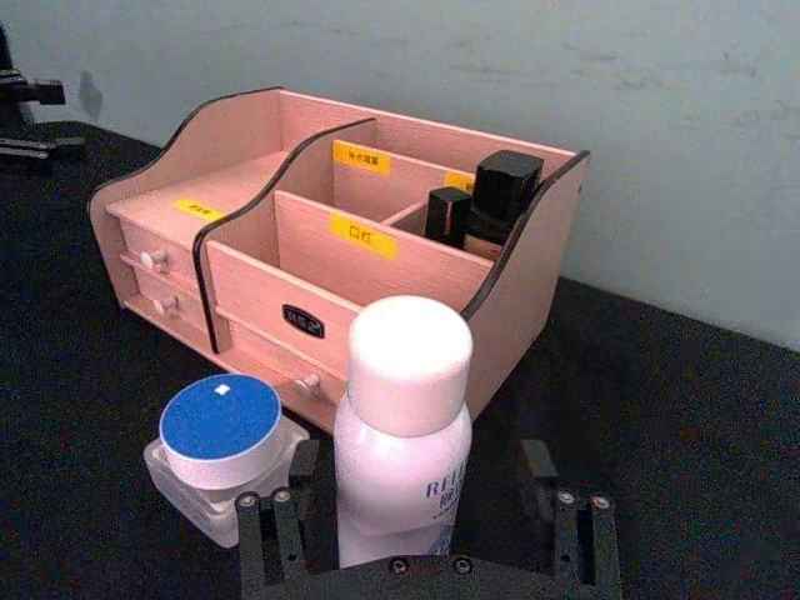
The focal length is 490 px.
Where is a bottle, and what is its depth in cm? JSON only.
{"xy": [404, 425], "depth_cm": 13.3}
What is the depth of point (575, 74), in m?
0.38
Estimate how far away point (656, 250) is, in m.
0.41
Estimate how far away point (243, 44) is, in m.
0.55
